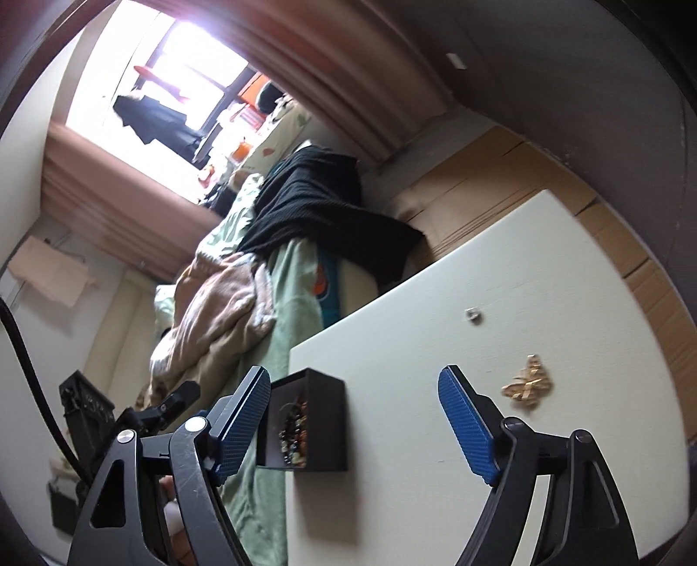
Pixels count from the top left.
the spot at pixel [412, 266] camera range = 96.0 cm.
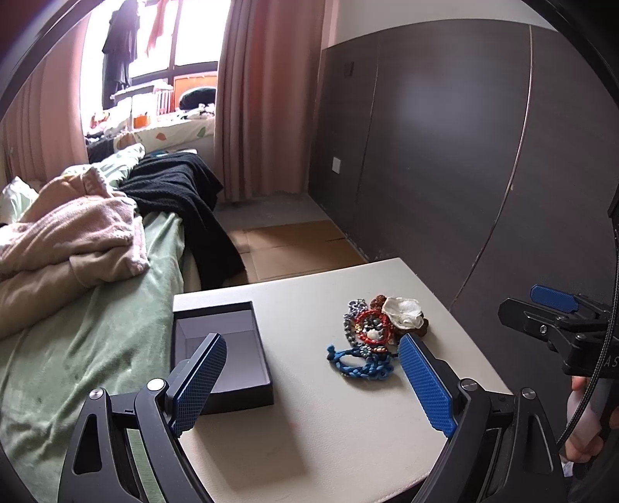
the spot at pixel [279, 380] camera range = 26.3 cm.
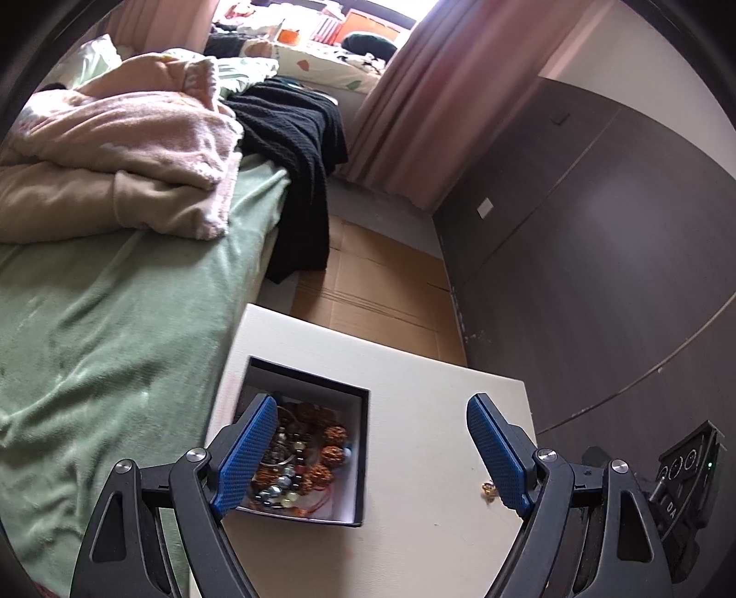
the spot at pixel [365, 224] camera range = 130.6 cm.
